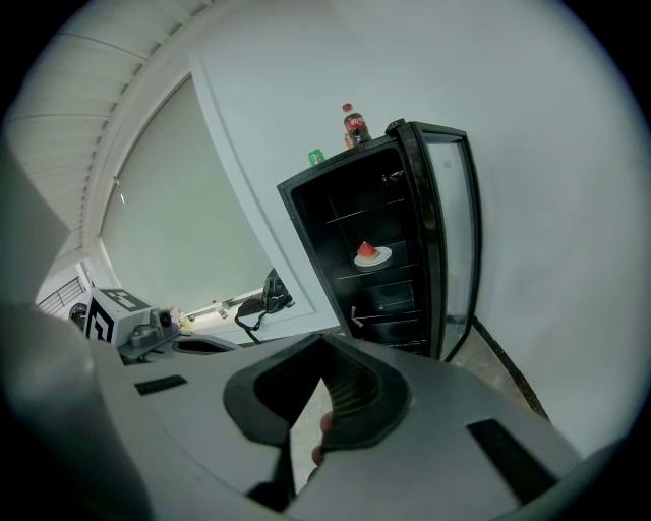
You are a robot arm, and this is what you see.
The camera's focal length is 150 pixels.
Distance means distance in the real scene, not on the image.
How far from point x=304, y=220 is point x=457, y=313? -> 96.5 centimetres
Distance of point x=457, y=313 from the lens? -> 69.6 centimetres
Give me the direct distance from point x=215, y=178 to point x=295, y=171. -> 55.6 centimetres
